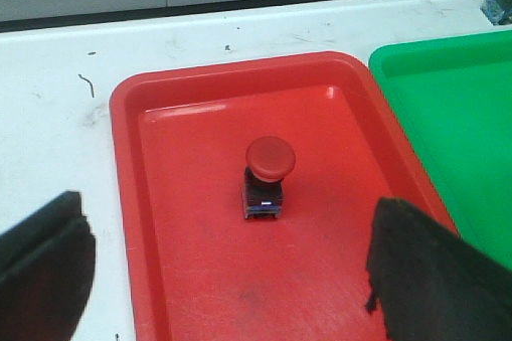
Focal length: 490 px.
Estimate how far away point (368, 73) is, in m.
0.503
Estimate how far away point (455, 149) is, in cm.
48.8
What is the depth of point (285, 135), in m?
0.481
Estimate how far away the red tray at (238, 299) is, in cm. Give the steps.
Actual span: about 25.9 cm
Edge pixels: (126, 242), (443, 206)
Span in pixels = sqrt((443 - 126)^2 + (242 - 206)^2) = 319 px
Distance from the camera = focal length * actual span / span in pixels = 490 * 25.9 / 319 = 39.8 cm
